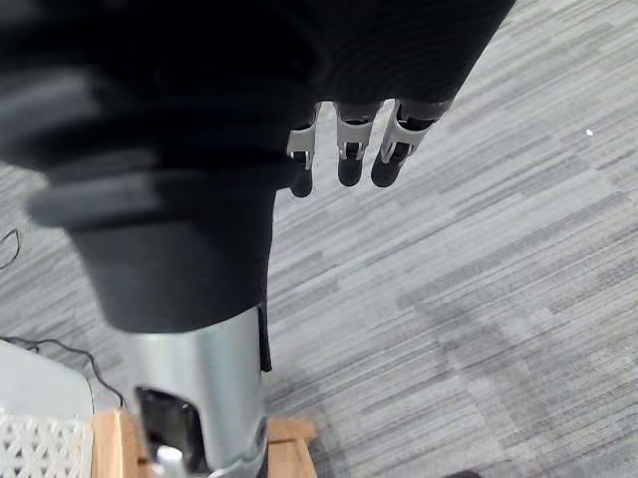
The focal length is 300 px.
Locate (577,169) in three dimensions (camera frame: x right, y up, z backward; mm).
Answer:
(543, 162, -613)

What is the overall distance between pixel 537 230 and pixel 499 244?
72mm

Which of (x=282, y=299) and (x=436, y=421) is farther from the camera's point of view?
(x=282, y=299)

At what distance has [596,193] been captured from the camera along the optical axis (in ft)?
1.907

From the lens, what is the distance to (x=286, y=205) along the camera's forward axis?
2.888 ft

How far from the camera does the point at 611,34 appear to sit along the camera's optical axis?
0.700m

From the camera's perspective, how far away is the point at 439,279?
63.2 cm

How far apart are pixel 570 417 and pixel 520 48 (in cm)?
86.2

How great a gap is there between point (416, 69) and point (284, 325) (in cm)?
70.7

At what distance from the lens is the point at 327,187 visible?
33.35 inches

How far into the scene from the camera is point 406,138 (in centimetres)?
11.5

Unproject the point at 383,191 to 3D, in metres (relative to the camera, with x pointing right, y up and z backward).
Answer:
(0.184, 0.148, -0.771)

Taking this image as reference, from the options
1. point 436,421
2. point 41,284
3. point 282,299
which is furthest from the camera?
point 41,284

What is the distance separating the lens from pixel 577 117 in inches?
25.82

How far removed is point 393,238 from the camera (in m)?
0.709

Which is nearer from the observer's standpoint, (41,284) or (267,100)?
(267,100)

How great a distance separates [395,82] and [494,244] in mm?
656

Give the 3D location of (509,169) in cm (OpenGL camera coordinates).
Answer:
(43.8, 17.6, -66.8)

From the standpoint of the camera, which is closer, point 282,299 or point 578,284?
point 578,284

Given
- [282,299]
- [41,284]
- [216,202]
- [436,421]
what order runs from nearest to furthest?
[216,202] < [436,421] < [282,299] < [41,284]

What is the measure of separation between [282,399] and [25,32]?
2.347ft

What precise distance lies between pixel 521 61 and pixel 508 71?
42 millimetres

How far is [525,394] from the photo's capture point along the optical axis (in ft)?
1.645
